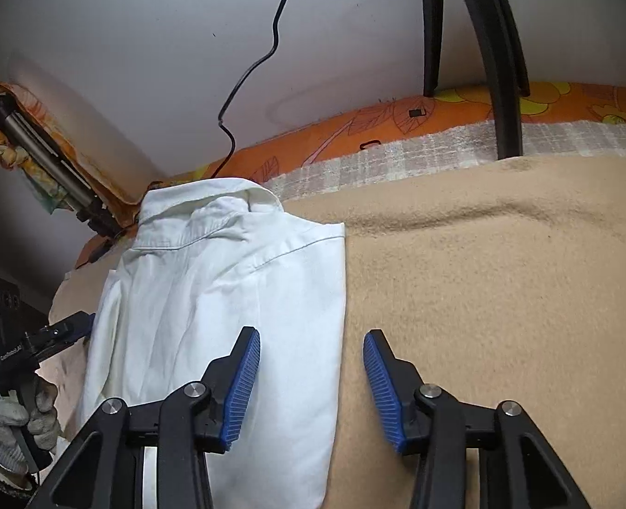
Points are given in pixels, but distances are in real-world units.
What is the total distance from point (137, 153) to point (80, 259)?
0.338 metres

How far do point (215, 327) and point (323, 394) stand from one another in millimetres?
69

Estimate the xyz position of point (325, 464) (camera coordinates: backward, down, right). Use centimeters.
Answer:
(-9.0, 8.2, 0.5)

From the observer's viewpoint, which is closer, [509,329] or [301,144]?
[509,329]

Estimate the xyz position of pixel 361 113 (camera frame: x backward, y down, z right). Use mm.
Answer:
(-227, -124, 43)

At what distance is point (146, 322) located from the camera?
178 mm

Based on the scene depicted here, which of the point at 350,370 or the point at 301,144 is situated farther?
the point at 301,144

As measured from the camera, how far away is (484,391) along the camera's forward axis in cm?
8.4

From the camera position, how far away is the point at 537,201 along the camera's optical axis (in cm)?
10.7

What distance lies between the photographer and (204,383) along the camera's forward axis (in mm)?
78

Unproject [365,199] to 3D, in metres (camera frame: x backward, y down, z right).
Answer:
(-0.160, -0.031, 0.030)

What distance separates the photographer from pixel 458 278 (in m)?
0.112

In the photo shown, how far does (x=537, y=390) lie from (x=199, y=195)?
233 mm

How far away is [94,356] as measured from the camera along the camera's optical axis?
0.176m

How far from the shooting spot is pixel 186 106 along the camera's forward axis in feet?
0.800

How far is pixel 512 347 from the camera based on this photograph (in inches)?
3.43

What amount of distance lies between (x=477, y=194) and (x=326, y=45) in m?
0.164

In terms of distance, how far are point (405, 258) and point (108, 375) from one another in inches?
9.39

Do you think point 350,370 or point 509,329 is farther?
point 350,370

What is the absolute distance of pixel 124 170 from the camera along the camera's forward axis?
0.317m

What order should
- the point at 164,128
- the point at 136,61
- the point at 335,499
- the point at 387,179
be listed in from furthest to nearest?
the point at 164,128, the point at 136,61, the point at 387,179, the point at 335,499

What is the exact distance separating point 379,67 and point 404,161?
0.326ft

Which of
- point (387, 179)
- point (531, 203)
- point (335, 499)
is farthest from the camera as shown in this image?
point (387, 179)
